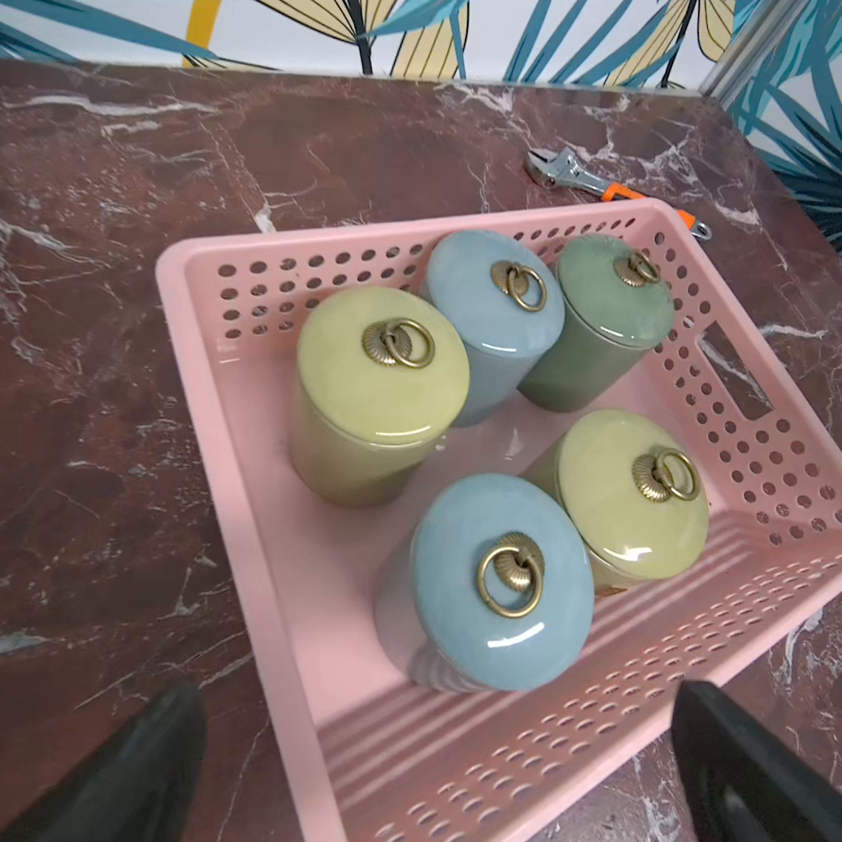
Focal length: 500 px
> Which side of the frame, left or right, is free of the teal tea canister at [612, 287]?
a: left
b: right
a
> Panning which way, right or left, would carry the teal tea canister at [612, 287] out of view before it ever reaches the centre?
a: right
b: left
b
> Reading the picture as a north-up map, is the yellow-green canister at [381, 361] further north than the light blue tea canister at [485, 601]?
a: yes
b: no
a
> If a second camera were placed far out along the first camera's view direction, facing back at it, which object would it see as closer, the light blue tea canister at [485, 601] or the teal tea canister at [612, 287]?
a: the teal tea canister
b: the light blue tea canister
a
